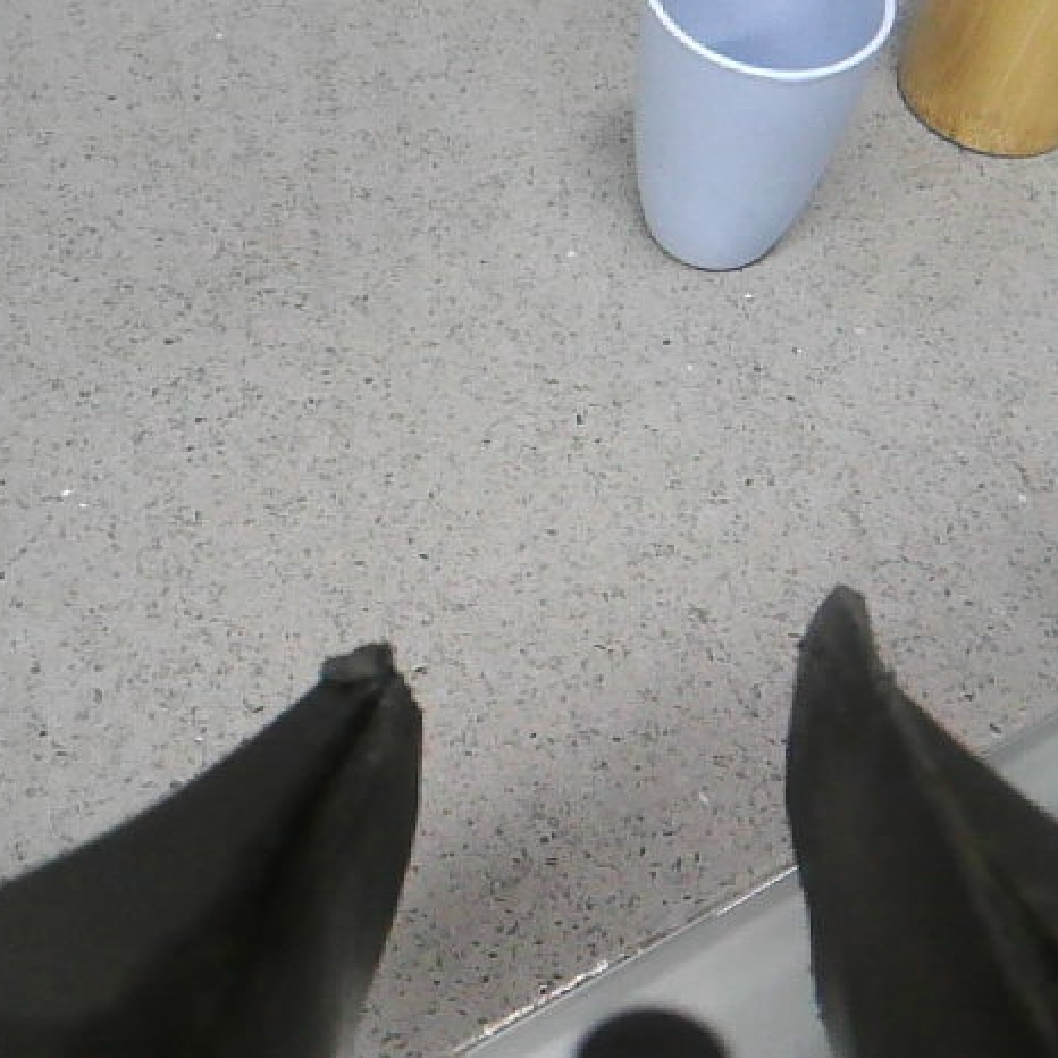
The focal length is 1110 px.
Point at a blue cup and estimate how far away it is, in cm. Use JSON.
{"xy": [775, 85], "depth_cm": 32.5}
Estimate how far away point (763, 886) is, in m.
0.318
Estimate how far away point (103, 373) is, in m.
0.377
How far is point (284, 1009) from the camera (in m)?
0.082
